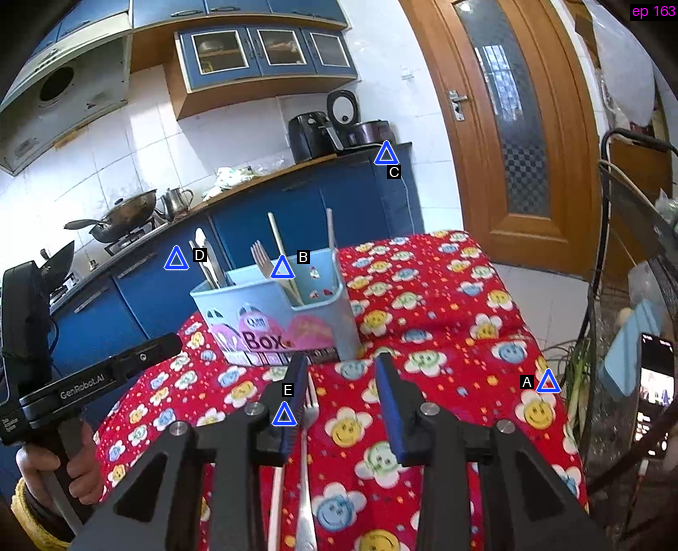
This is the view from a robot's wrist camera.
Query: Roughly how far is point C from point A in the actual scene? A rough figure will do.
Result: Straight line: 139cm.
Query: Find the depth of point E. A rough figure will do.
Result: About 8cm from the camera.
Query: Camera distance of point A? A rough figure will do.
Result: Maybe 17cm.
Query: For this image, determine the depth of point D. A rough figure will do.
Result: Looks like 70cm.
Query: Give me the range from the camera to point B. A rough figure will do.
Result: Its depth is about 31cm.
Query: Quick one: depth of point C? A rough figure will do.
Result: That's 126cm.
